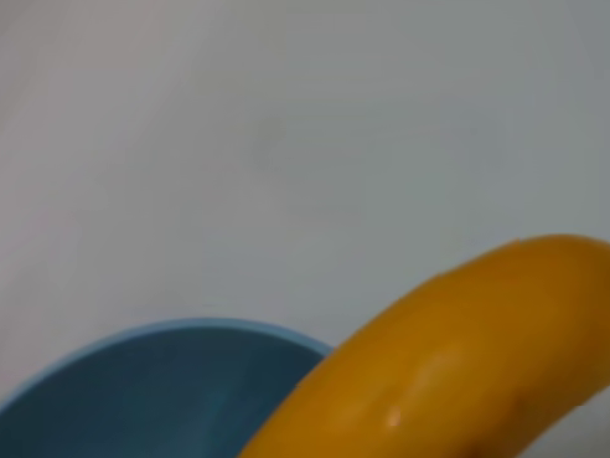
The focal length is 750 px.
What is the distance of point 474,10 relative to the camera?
1.138ft

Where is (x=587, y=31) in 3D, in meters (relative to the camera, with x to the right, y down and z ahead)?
(0.122, -0.086, 0.328)

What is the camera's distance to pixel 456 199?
297 millimetres

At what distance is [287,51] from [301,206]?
90mm

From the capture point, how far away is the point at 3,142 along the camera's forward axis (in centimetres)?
35.7

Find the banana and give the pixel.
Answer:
(443, 395)

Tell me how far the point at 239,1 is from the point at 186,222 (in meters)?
0.132

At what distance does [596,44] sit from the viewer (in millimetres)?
324

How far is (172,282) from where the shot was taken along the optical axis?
0.988 feet

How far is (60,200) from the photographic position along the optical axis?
1.089ft

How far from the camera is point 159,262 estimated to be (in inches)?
12.09

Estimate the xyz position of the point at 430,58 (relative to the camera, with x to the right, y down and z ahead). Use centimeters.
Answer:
(5.6, -7.6, 33.6)

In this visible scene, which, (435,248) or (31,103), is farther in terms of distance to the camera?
(31,103)

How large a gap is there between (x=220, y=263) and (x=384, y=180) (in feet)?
0.246

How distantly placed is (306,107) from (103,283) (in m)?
0.117

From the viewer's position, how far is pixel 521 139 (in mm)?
306

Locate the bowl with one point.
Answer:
(133, 405)
